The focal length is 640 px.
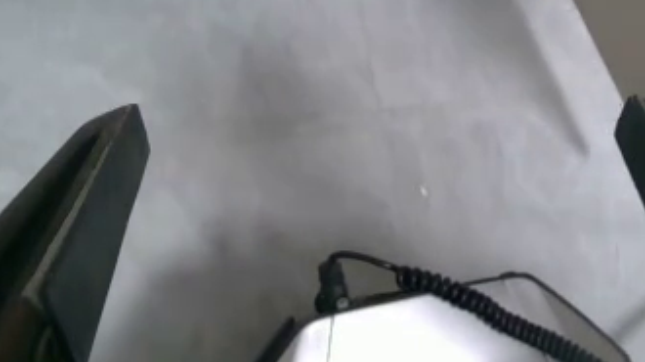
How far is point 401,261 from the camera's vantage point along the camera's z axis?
0.852 m

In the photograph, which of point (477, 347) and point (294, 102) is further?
point (294, 102)

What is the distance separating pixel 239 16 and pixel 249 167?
0.212m

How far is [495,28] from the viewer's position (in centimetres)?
96.6

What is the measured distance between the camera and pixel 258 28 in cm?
87.0

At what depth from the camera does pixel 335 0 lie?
909 millimetres

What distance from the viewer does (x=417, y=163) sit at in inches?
35.02

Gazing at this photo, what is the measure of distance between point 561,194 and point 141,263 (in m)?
0.606

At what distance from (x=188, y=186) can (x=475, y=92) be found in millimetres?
443

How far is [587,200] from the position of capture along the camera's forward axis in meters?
0.951

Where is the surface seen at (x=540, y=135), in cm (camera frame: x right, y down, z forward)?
(33.1, -7.0, 95.3)

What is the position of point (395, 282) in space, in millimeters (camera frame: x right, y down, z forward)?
(69, 95, 604)

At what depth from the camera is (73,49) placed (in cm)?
79.5

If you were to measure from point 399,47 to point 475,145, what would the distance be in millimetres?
182

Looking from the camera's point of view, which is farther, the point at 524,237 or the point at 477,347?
the point at 524,237

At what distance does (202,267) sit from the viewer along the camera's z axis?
785 mm

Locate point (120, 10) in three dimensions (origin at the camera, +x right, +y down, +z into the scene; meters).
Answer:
(-0.263, -0.223, 0.819)

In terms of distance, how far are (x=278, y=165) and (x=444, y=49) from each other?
315 millimetres

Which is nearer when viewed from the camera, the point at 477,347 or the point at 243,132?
the point at 477,347

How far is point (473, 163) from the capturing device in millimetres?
913

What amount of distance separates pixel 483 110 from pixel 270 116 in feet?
1.056
